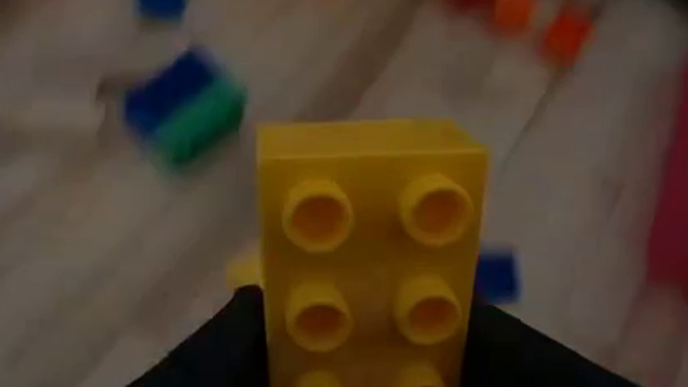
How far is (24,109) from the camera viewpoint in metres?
0.31

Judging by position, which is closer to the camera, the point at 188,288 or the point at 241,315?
the point at 241,315

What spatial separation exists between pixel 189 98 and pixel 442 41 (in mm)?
216

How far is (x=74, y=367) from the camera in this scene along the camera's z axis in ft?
0.93

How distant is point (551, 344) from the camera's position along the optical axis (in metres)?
0.08

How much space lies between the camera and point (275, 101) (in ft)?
1.25

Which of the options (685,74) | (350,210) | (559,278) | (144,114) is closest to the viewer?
(350,210)

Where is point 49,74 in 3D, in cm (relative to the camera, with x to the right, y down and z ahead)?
(-18.6, -7.5, 33.3)

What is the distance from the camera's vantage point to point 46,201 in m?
0.31

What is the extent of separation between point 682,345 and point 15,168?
1.537ft

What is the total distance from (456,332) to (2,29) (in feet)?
1.24

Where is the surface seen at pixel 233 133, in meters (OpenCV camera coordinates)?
(-0.075, -0.040, 0.362)

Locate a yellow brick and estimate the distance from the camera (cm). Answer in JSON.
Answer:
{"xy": [372, 302], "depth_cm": 8.2}

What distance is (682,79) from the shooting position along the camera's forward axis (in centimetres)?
50.5

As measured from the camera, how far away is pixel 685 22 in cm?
53.9

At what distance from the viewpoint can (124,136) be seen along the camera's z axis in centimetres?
34.0

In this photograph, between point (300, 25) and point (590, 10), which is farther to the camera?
point (590, 10)
